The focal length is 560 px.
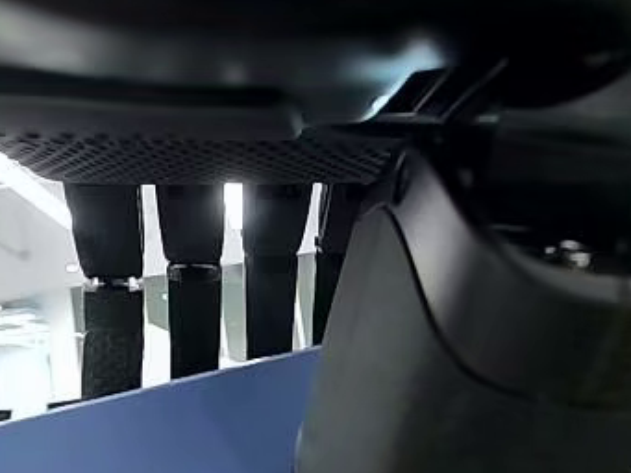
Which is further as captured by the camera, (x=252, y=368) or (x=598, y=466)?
(x=252, y=368)

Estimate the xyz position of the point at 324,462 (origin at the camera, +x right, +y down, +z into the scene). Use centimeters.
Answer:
(0.1, 3.1, 7.6)

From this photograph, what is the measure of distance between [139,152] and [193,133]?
1.8 centimetres

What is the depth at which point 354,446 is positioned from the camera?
6.9 centimetres

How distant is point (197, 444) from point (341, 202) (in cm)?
5.3

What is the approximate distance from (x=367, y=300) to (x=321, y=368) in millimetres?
15

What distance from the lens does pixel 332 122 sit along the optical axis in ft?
0.207

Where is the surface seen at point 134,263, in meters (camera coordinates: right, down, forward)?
(-0.039, 0.006, 0.116)

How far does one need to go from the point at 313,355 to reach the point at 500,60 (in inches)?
2.69

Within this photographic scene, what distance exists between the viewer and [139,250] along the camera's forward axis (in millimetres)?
117

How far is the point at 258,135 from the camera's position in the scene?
63mm

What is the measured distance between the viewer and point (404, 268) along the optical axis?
0.202ft

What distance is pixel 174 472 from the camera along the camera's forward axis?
100 mm

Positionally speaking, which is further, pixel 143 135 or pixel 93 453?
pixel 93 453

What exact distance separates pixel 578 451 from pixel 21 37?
6.7cm

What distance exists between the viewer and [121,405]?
0.103m

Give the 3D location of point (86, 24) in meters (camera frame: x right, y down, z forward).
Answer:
(-0.020, -0.019, 0.050)

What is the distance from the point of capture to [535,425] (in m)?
0.058

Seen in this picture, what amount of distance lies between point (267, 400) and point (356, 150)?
0.055 m

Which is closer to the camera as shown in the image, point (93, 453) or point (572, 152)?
point (572, 152)

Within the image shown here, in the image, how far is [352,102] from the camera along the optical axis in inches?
2.32
